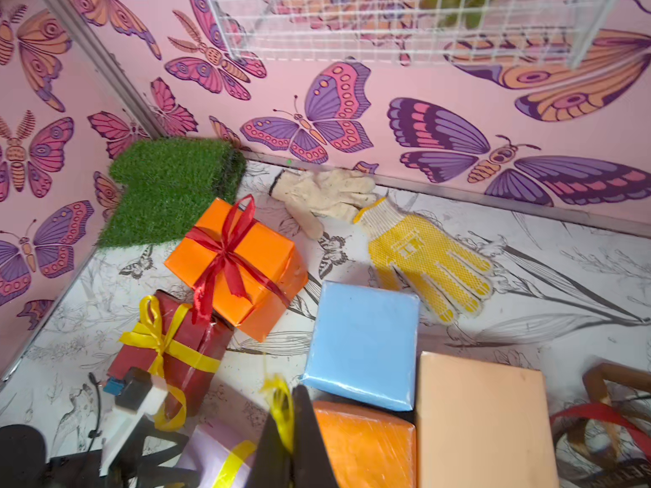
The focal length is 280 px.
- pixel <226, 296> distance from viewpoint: 15.4 inches
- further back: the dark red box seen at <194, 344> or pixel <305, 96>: pixel <305, 96>
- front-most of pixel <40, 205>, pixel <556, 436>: pixel <556, 436>
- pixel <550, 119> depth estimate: 16.5 inches
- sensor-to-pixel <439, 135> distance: 19.3 inches
